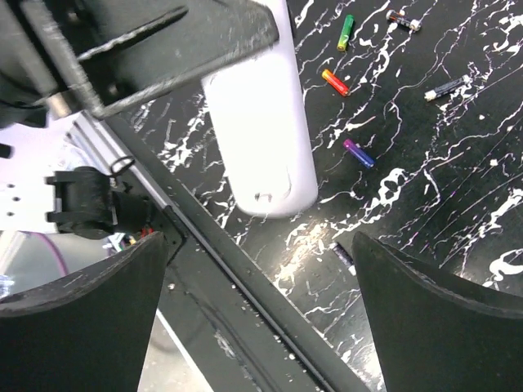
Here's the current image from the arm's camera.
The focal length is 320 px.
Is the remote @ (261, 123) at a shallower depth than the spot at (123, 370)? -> no
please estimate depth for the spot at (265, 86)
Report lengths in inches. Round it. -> The camera is 5 inches from the spot at (265, 86).
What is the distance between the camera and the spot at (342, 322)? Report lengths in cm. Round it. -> Looks like 36 centimetres.
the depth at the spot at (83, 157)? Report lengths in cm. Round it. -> 64 centimetres or so.
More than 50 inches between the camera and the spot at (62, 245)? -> no
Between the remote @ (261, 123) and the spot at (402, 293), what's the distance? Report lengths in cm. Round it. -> They're about 9 centimetres apart.
